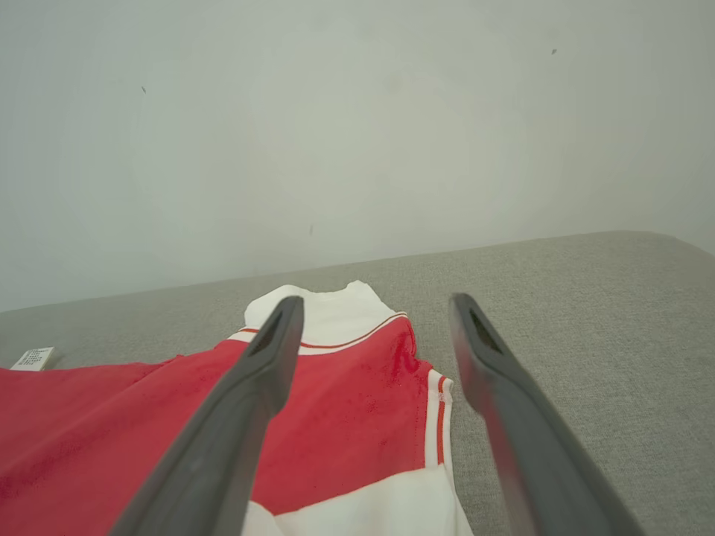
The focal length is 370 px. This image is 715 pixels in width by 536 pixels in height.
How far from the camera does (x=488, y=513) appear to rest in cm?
16.8

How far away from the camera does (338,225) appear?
616 mm

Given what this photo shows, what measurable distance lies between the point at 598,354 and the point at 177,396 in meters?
0.307

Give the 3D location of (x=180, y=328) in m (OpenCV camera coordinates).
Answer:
(-0.178, 0.062, 0.381)

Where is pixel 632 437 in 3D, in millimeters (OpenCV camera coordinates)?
(155, 95, 184)

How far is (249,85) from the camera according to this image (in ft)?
1.800

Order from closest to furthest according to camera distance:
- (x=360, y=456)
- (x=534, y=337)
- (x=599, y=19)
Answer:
(x=360, y=456), (x=534, y=337), (x=599, y=19)

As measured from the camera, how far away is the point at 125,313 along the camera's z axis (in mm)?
446

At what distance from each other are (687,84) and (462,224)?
35.7 centimetres

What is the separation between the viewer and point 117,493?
220 mm

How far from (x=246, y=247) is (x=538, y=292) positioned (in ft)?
1.606

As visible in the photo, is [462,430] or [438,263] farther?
[438,263]

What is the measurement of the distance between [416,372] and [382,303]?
10.4 cm

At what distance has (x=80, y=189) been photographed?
2.130 ft

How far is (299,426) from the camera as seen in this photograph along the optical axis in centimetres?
22.8

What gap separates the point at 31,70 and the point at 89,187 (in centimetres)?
17.7

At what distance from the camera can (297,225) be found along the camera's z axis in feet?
2.051

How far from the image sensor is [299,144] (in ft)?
1.877

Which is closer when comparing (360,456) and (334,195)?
(360,456)

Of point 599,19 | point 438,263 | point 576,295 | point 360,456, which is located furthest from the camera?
point 599,19

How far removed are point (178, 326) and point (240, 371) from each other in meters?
0.346

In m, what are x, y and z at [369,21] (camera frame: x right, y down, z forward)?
(0.016, -0.321, 0.498)

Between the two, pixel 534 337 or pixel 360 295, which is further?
pixel 360 295
